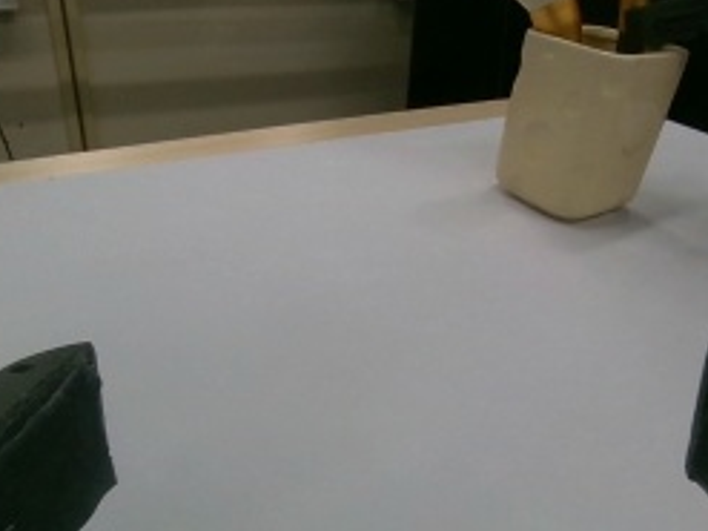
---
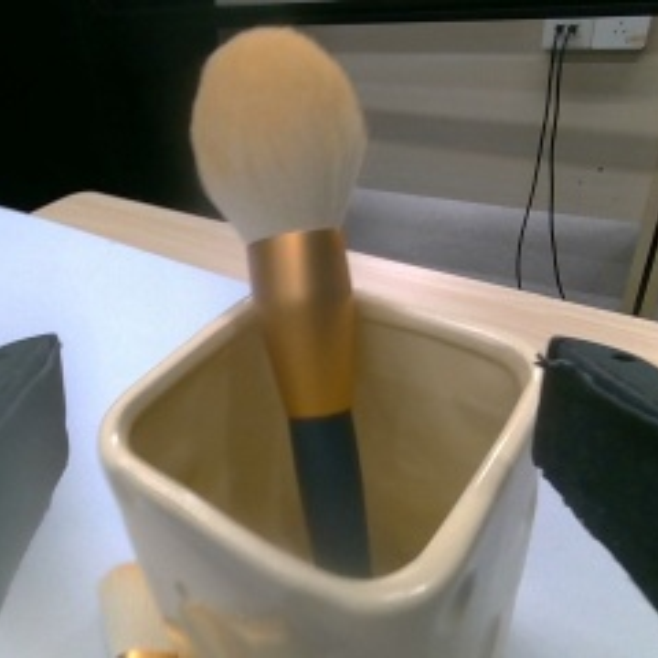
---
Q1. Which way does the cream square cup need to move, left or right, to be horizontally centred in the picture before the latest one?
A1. left

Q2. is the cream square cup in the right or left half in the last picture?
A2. left

